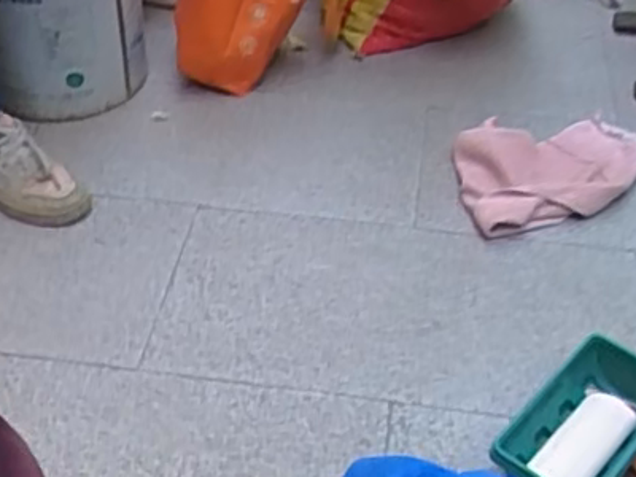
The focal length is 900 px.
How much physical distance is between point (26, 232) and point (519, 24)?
97.4 cm

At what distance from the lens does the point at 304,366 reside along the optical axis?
42.19 inches

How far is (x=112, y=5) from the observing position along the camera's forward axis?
1347 millimetres

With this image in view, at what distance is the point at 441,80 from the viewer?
155.2 centimetres

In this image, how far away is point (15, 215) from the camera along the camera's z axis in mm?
1262

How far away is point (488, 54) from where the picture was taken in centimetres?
161.4

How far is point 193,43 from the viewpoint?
4.825ft

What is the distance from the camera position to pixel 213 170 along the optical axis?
1318 mm

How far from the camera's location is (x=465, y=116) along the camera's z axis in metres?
1.460

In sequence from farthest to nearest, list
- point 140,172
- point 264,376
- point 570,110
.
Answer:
point 570,110, point 140,172, point 264,376

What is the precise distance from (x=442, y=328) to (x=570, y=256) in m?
0.220

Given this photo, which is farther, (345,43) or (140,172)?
(345,43)

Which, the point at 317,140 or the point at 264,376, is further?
the point at 317,140

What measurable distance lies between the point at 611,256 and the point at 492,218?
163mm

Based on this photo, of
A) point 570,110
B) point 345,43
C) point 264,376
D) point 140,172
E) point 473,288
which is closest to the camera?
point 264,376

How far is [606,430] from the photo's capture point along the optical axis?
0.961 metres

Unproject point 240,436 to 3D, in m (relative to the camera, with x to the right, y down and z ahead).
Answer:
(-0.087, 0.224, 1.020)

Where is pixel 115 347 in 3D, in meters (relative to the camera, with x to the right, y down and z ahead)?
(-0.246, 0.132, 1.091)

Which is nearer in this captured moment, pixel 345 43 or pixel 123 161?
pixel 123 161

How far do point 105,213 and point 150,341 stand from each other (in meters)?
0.264

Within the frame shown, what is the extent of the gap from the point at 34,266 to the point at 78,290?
86 mm

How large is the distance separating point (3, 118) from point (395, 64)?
0.681 meters

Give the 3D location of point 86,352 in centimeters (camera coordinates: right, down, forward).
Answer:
(-28.3, 13.9, 109.8)
